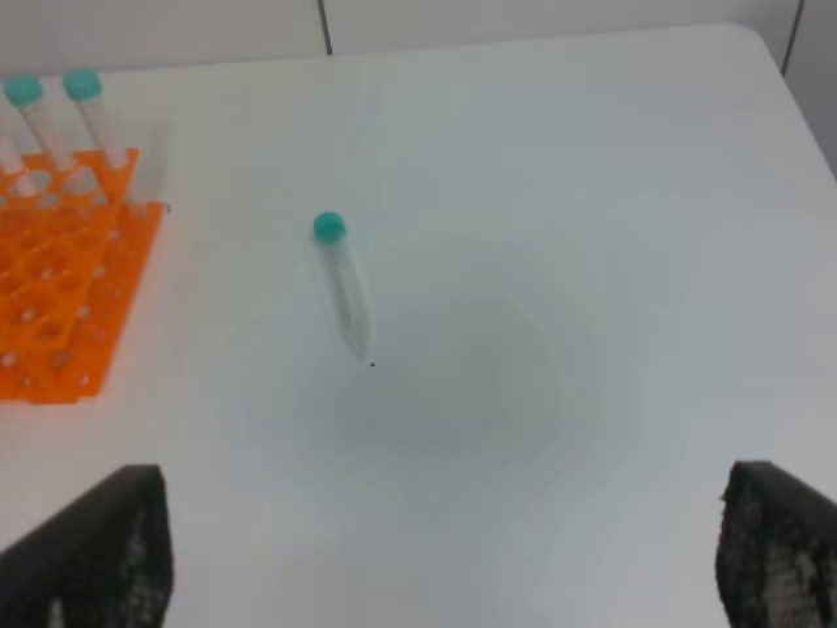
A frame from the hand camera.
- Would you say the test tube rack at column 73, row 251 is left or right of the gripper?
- Left
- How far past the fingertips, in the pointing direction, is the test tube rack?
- Approximately 34 centimeters
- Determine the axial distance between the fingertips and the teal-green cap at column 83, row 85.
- Approximately 40 centimeters
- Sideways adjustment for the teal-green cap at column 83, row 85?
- Left: 19 centimeters
